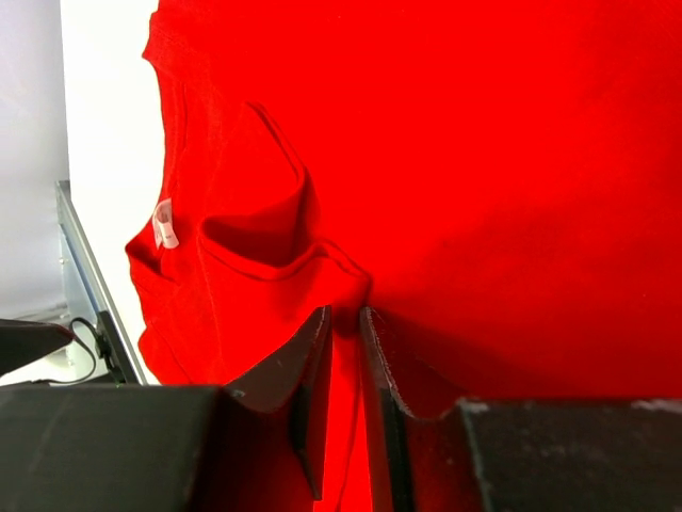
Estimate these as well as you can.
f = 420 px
Is it the spot at (624, 107) or the spot at (228, 270) that's farther from the camera?
Options: the spot at (228, 270) | the spot at (624, 107)
the spot at (228, 270)
I'd like to know which is nearer the camera: the spot at (519, 120) or the spot at (18, 283).
Options: the spot at (18, 283) | the spot at (519, 120)
the spot at (519, 120)
Depth-wise, how much farther is the spot at (58, 274) than the spot at (281, 376)?
Options: 0.920 metres | 0.611 metres
0.611 metres
What's the range from the camera to the spot at (531, 312)?
Options: 0.168 metres | 0.038 metres | 0.103 metres | 0.063 metres
0.103 metres
The spot at (281, 376) to the spot at (519, 120), how far?
Options: 0.236 metres | 0.135 metres | 0.077 metres
0.077 metres
